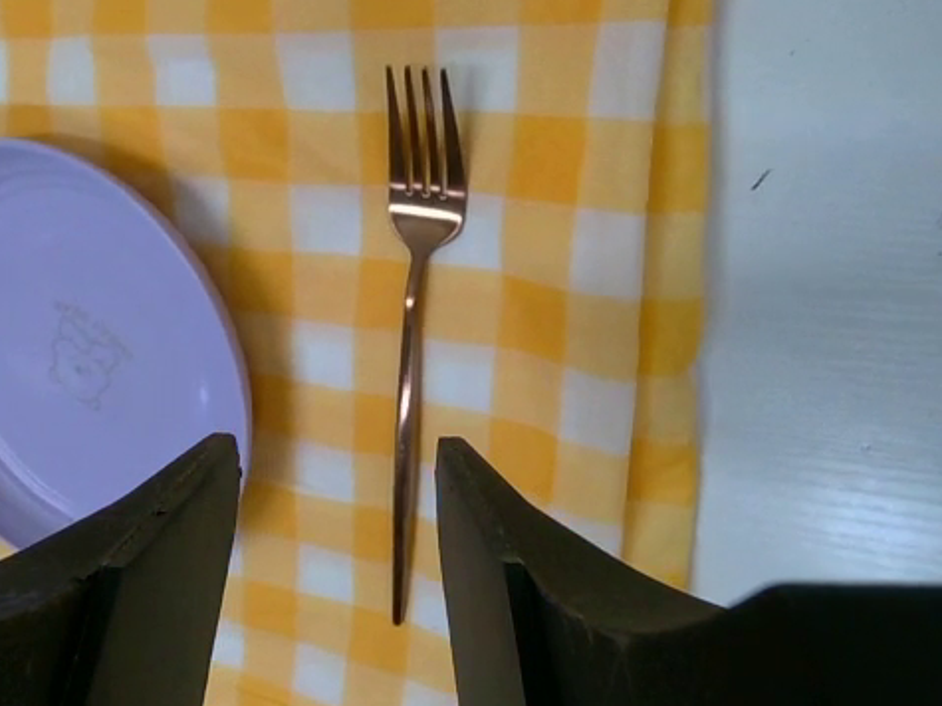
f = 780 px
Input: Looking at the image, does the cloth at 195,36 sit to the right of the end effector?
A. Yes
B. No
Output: B
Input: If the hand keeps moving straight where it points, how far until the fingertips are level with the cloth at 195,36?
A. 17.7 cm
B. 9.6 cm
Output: A
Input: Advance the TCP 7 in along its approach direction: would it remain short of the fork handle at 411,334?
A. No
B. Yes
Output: A
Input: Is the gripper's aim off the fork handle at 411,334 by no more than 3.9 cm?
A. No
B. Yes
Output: A
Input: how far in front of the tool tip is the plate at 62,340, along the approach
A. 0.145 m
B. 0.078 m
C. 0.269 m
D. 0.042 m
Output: A
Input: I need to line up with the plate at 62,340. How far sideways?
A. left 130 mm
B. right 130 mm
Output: A
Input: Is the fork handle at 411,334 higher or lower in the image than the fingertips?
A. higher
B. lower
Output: A
